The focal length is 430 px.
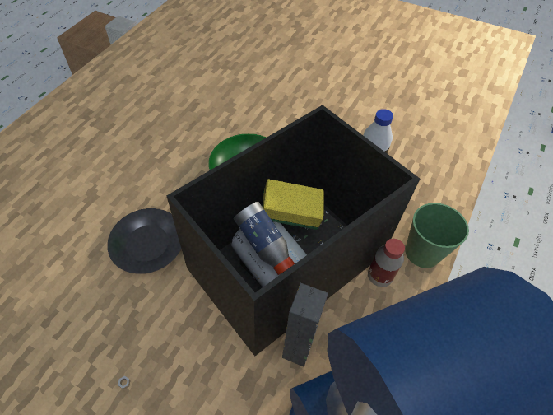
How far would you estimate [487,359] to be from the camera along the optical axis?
241 millimetres

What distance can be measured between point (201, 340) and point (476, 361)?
1.744 feet

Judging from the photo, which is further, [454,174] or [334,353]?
[454,174]

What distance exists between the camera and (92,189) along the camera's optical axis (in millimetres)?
870

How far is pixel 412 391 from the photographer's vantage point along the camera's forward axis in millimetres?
230

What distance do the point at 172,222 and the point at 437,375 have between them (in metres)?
0.649

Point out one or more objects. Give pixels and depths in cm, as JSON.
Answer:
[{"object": "bottle", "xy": [264, 237], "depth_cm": 61.5}, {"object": "box", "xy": [303, 323], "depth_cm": 54.5}, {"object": "sponge", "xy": [293, 204], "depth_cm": 67.2}, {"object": "plate", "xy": [144, 241], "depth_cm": 79.8}]

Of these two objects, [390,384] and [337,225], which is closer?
[390,384]

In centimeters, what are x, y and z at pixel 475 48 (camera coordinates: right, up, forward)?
(52.3, 42.2, 118.7)

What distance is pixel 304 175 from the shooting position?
0.824m

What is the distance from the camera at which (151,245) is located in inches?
31.26

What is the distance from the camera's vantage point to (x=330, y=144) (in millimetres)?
743

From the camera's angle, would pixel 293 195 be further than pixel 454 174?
No

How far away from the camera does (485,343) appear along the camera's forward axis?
9.70 inches

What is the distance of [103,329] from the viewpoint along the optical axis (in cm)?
70.1

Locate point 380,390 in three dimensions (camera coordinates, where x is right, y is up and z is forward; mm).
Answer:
(56, -100, 241)

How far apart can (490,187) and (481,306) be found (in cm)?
200.7

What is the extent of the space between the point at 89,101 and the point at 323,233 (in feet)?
2.203
